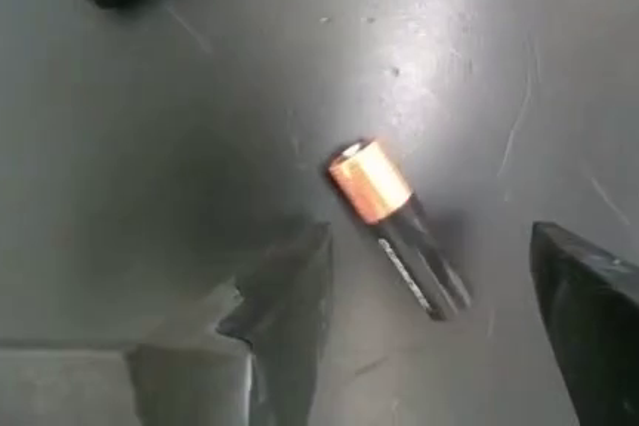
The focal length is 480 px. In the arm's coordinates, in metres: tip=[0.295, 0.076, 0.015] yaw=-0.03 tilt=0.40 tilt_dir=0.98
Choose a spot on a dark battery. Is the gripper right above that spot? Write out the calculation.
Dark battery: pixel (364, 172)
Going straight down, the gripper lands at: (412, 232)
Gap right in the picture ≈ -0.013 m
Gap up in the picture ≈ 0.016 m
Picture right, in the arm's axes = (cos(yaw), sin(yaw)) = (cos(-0.03), sin(-0.03)) = (1.000, -0.030)
Picture up, in the arm's axes = (-sin(yaw), cos(yaw)) = (0.030, 1.000)
Move = gap right · picture right + gap up · picture up = -0.013 · (1.000, -0.030) + 0.016 · (0.030, 1.000) = (-0.013, 0.016) m
Target = tip + move = (0.295, 0.076) + (-0.013, 0.016) = (0.282, 0.092) m
Distance to move = √((-0.013)² + 0.016²) = 0.021 m
Lined up (within 0.02 m)? 0.021 ≥ 0.02, so no
